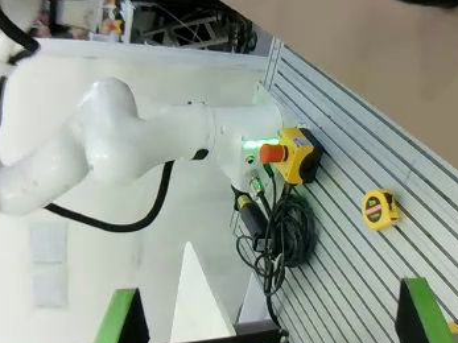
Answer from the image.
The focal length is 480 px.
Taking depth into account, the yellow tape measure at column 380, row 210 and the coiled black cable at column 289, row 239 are 0.282 m apart.
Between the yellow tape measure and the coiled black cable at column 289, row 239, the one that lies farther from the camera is the coiled black cable.
